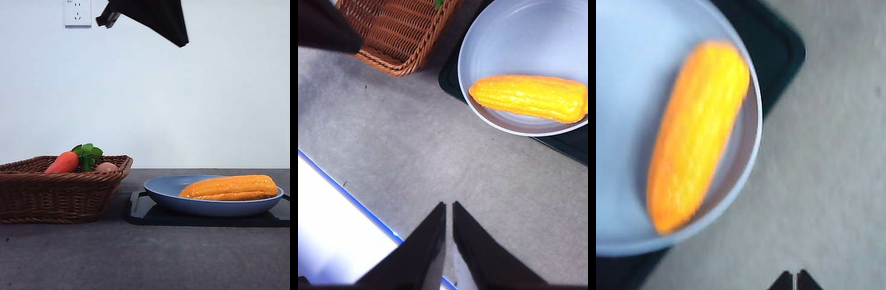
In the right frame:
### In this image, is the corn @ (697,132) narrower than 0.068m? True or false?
true

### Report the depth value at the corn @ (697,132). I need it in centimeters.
27.5cm

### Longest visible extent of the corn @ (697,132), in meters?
0.145m

